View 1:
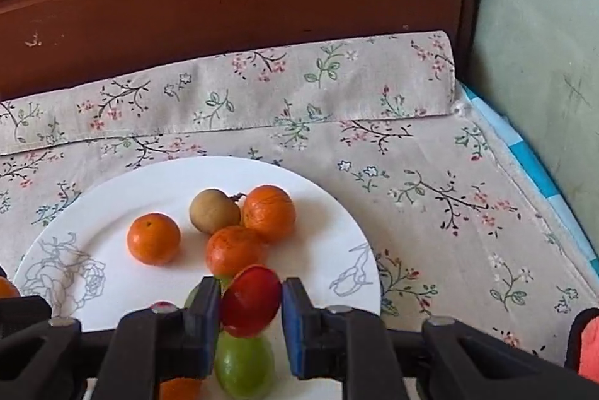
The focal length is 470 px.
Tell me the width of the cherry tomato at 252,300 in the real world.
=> Just about 1.6 cm.
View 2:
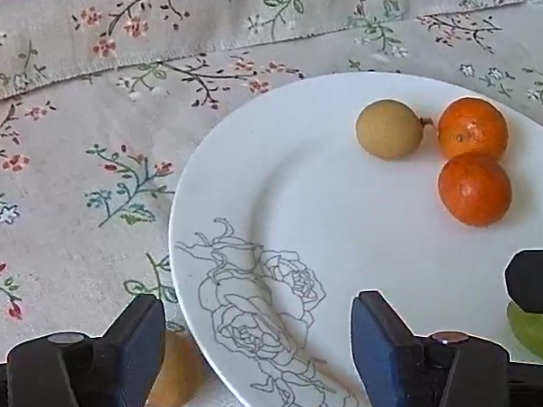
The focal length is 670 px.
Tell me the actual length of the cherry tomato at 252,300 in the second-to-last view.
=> My estimate is 2.3 cm.
